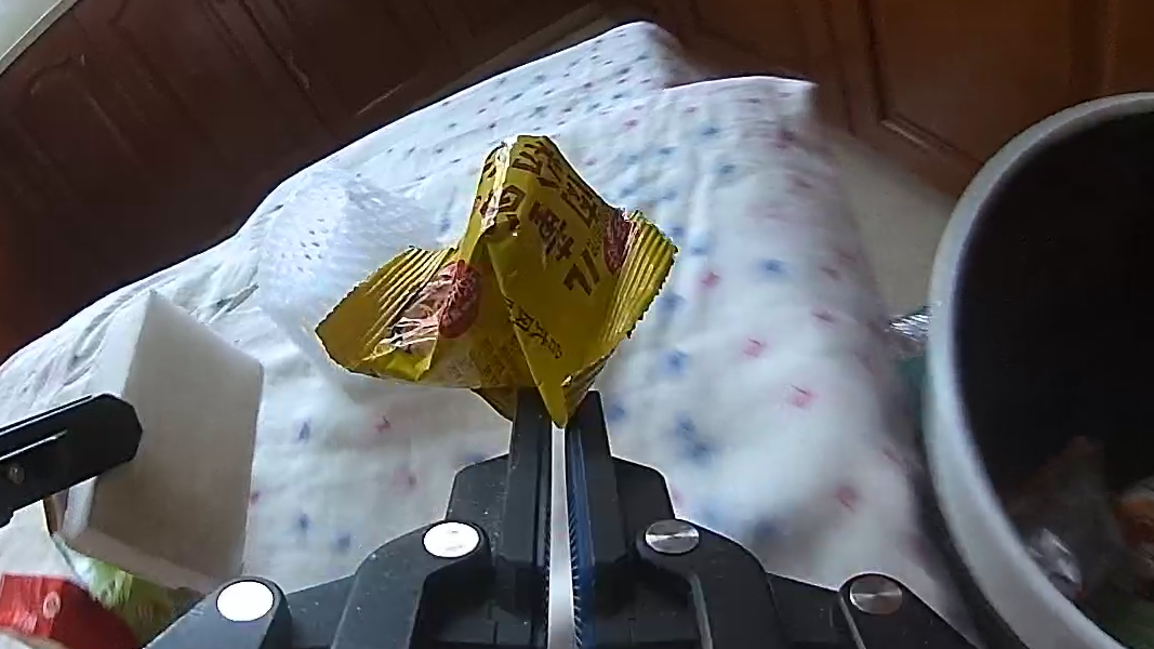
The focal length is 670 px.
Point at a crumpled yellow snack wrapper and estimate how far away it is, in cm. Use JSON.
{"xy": [514, 294], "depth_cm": 12.1}
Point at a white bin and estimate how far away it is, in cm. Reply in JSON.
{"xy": [968, 521], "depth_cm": 11.9}
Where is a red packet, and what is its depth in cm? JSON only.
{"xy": [43, 608], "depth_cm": 18.2}
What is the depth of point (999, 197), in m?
0.17
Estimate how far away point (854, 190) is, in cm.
83.7
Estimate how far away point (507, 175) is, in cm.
13.1
